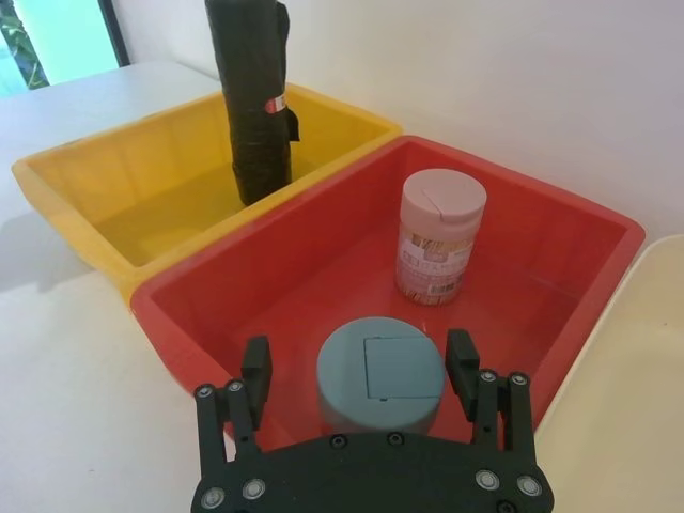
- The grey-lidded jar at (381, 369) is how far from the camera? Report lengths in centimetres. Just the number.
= 15.9
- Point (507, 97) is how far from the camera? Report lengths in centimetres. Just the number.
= 32.7
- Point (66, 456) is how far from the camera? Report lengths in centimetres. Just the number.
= 21.8
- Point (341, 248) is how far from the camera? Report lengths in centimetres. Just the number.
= 31.7
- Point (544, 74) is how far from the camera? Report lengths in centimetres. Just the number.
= 30.0
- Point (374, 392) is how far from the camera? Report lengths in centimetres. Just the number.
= 15.2
